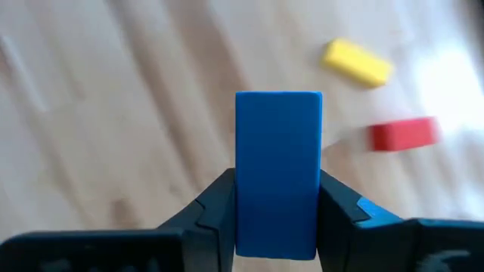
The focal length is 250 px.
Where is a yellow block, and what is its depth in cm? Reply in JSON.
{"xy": [346, 57], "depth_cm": 25.2}
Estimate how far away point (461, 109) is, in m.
0.304
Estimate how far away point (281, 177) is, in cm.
8.3
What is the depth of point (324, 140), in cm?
26.1
